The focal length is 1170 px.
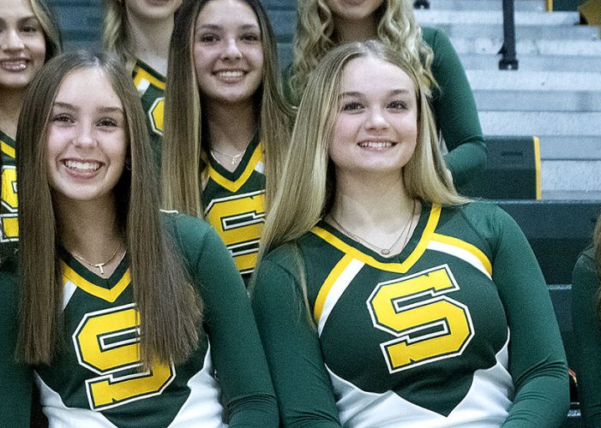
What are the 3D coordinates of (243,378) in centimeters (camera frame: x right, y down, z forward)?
(-8, 23, 166)

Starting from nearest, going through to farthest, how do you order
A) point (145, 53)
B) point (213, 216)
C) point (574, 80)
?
point (213, 216) → point (145, 53) → point (574, 80)

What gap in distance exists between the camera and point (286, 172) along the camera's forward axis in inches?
72.3

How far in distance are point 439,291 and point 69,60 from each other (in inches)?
25.1

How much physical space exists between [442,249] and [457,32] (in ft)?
7.59

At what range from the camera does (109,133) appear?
1686 millimetres

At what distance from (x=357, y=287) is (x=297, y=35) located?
2.73 feet

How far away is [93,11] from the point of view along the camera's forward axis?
12.7 feet

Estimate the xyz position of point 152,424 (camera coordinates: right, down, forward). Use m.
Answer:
(-0.21, 0.29, 1.61)

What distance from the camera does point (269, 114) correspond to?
2.13 metres

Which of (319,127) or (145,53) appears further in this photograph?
(145,53)

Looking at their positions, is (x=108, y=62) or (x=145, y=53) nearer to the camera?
(x=108, y=62)

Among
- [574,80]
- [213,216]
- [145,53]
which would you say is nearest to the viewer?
[213,216]

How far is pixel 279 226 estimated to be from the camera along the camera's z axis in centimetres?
181

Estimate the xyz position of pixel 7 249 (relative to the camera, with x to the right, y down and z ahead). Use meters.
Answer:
(-0.44, 0.05, 1.74)

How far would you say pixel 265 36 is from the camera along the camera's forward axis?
2.16m

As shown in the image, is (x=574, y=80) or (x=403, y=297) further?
(x=574, y=80)

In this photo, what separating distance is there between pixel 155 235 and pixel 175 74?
563 mm

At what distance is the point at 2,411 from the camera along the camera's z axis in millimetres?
1593

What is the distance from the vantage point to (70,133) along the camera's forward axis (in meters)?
1.67

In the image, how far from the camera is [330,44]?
2.37 m

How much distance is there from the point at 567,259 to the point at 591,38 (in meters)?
1.91

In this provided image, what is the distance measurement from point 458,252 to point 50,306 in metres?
0.60
